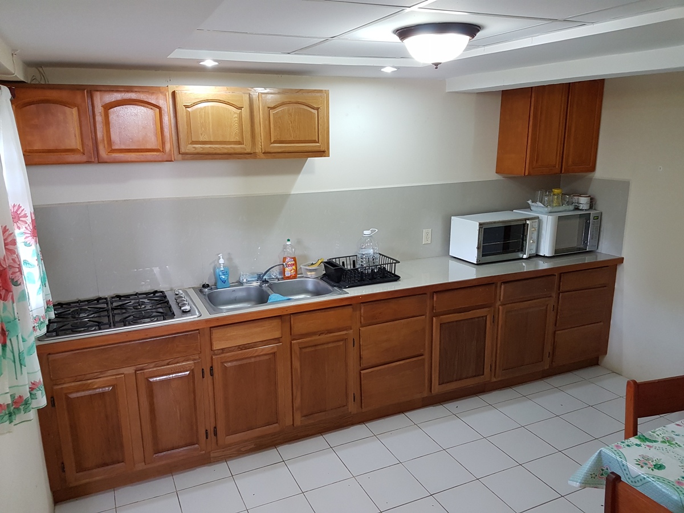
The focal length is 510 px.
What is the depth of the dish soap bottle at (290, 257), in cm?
334.9
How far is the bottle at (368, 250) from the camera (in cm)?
343.5
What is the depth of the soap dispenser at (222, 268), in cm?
319.1
